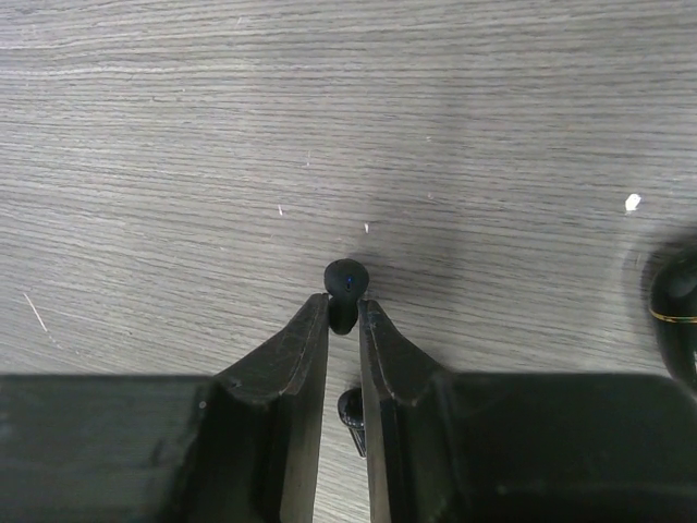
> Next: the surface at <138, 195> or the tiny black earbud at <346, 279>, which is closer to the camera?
The tiny black earbud at <346, 279> is closest.
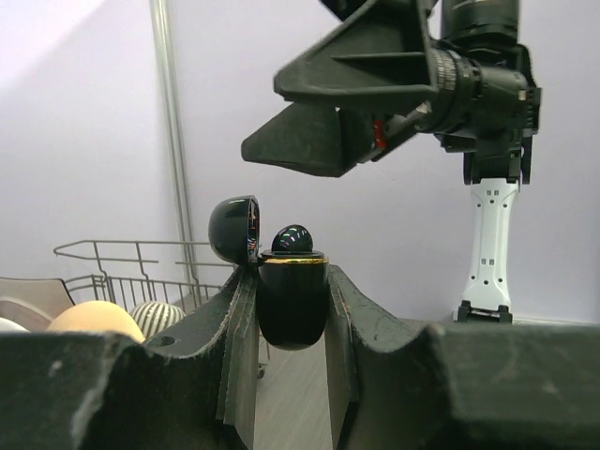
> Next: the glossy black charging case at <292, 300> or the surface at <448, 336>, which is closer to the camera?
The surface at <448, 336> is closest.
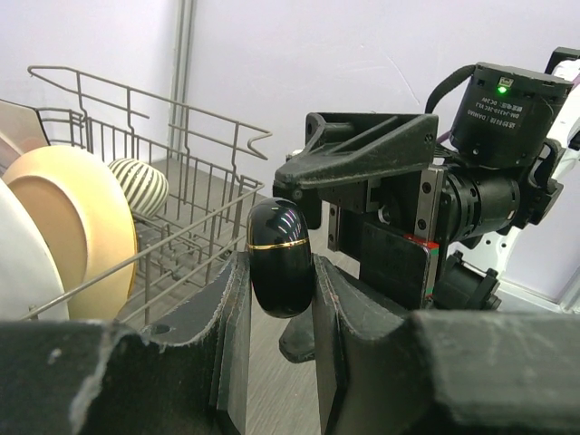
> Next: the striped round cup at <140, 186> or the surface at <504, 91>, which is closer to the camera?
The surface at <504, 91> is closest.
